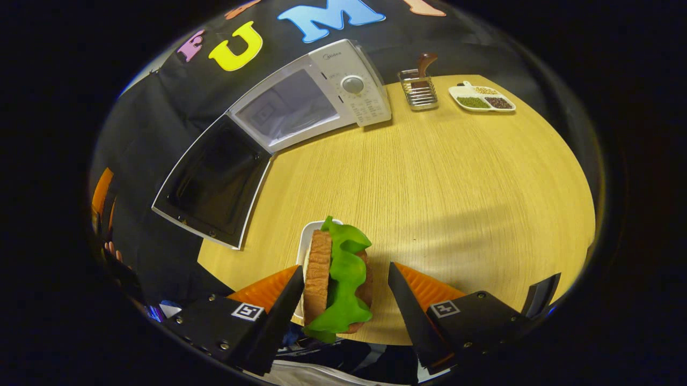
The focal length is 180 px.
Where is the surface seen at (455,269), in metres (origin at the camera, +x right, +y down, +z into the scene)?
(0.134, 0.100, 0.160)

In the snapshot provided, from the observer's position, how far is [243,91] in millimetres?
572

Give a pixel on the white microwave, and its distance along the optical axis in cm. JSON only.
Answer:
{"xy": [343, 81], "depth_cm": 26.4}

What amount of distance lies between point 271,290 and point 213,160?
0.394 m

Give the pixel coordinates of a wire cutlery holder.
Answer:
(418, 88)

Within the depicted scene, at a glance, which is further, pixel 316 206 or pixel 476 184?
pixel 316 206

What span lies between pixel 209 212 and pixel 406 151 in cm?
43.3

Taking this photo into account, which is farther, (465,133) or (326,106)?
(326,106)

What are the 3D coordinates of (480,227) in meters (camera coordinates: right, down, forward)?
(0.176, 0.045, 0.169)

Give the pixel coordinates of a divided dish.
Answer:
(483, 98)

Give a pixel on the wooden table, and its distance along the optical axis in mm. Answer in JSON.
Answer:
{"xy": [456, 183], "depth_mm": 217}

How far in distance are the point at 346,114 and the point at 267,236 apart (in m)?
0.374

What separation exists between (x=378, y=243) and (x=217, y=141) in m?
0.456

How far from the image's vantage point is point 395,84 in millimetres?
490

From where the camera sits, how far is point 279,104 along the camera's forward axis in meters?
0.381

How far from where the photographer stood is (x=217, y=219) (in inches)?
11.97

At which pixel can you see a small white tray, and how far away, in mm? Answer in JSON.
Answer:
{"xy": [305, 236], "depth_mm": 260}

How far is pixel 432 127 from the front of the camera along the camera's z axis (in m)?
0.300

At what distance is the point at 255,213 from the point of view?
407 millimetres

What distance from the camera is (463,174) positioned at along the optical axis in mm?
218

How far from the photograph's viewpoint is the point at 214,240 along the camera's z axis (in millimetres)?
283

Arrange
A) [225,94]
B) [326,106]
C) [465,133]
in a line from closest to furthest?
[465,133] < [326,106] < [225,94]

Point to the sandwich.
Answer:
[337,279]
